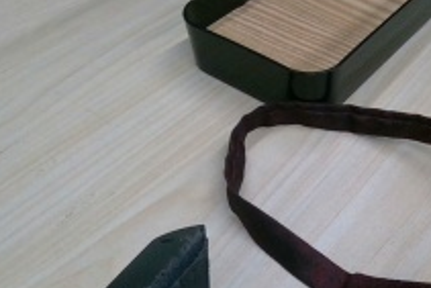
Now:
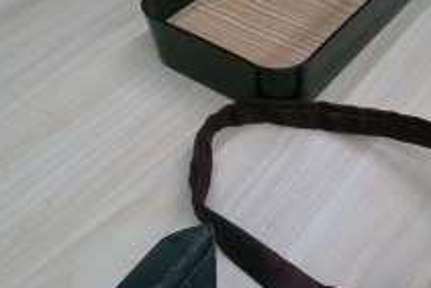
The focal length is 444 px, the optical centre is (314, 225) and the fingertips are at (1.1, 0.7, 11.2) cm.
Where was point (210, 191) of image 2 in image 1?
[243, 185]
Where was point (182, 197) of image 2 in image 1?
[217, 189]
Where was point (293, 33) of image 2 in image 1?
[322, 43]
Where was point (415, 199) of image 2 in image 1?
out of view
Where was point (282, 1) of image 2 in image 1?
[312, 13]
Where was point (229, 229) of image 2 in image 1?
[262, 219]
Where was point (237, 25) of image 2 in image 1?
[270, 35]
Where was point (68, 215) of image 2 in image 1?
[110, 203]
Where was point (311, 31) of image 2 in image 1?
[339, 41]
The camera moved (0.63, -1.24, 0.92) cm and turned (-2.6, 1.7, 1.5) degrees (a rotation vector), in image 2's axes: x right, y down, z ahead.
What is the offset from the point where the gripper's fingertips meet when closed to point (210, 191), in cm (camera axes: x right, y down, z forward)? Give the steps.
In image 1: (243, 185)
Lens distortion: small
With the camera's turn undone = (243, 185) rotated by (2.6, -1.7, -1.5) degrees = (228, 166)
Parallax in y = 166 - 191 = -25 px
Pixels from centre = 166 - 225 = -59 px
Depth = (focal length × move down - pixels from centre × move ahead) / parallax = (444 × (-1.24) - (-59) × 0.92) / (-25) = (-550.56 - (-54.28)) / (-25) = -496.28 / (-25) = 19.9 cm
Right of the camera = (x - centre x) × depth / focal length = (210 - 314) × 19.9 / 444 = -4.7 cm
Down from the camera = (y - centre y) × depth / focal length = (191 - 225) × 19.9 / 444 = -1.5 cm
Offset = (right, down, depth) - fingertips = (-4.7, -1.5, 19.9) - (1.1, 0.7, 11.2) = (-5.8, -2.2, 8.7) cm
Between the fingers? no
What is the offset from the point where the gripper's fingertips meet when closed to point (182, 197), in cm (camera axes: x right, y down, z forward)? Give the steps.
In image 1: (217, 189)
Lens distortion: small
With the camera's turn undone = (217, 189) rotated by (2.6, -1.7, -1.5) degrees = (201, 171)
Parallax in y = 171 - 197 = -26 px
Pixels from centre = 171 - 225 = -54 px
Depth = (focal length × move down - pixels from centre × move ahead) / parallax = (444 × (-1.24) - (-54) × 0.92) / (-26) = (-550.56 - (-49.68)) / (-26) = -500.88 / (-26) = 19.3 cm
Right of the camera = (x - centre x) × depth / focal length = (182 - 314) × 19.3 / 444 = -5.7 cm
Down from the camera = (y - centre y) × depth / focal length = (197 - 225) × 19.3 / 444 = -1.2 cm
Offset = (right, down, depth) - fingertips = (-5.7, -1.2, 19.3) - (1.1, 0.7, 11.2) = (-6.8, -1.9, 8.1) cm
Between the fingers? no
